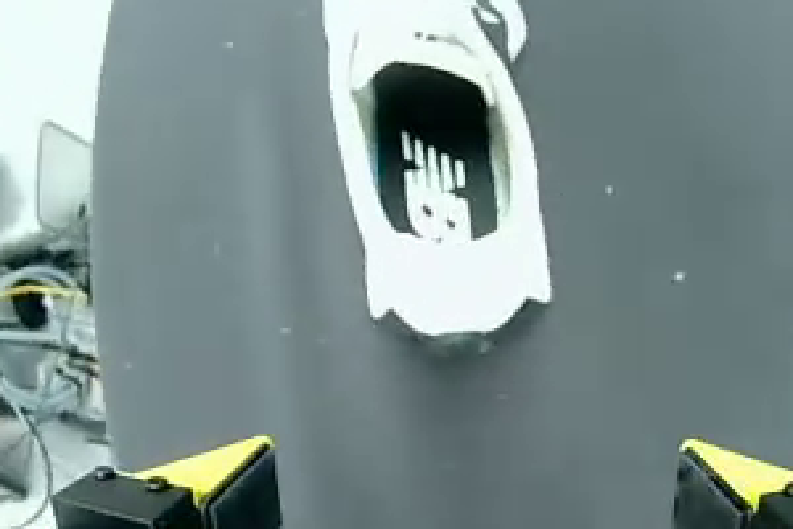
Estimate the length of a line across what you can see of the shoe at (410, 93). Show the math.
Physical size ≈ 7.6 cm
Opposite edges: (331, 100), (512, 85)
Size in pixels = √((512 − 331)² + (100 − 85)²) = 182 px
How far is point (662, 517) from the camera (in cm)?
27.0
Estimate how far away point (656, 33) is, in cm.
31.8
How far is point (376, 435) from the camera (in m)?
0.281
